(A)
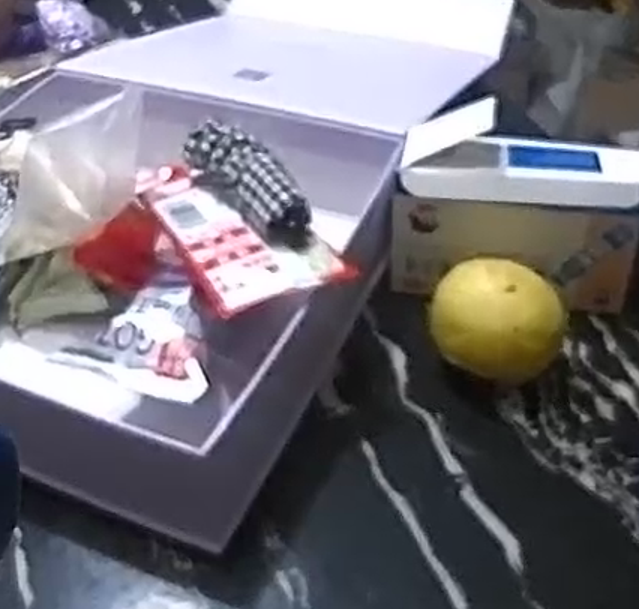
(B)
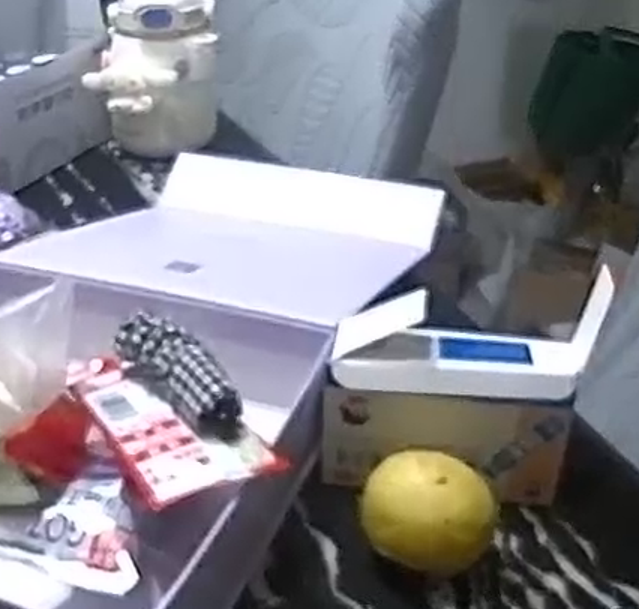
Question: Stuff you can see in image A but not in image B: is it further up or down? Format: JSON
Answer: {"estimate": "down"}

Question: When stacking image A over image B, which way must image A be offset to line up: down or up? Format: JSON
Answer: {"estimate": "down"}

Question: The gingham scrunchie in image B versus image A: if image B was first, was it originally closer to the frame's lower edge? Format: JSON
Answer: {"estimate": "yes"}

